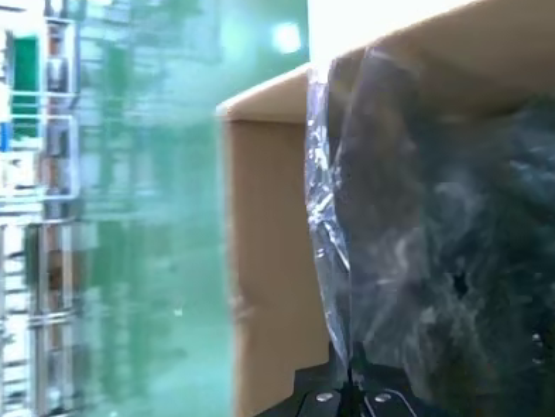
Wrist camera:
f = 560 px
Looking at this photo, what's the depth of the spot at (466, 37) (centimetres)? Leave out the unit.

17.1

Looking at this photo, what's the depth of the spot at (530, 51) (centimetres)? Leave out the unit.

18.5

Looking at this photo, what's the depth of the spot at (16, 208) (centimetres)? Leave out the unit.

659.5

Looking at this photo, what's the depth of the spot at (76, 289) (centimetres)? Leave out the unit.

643.4

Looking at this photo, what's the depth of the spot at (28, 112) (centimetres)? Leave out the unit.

629.4

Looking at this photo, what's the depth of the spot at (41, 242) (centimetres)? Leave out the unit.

635.8

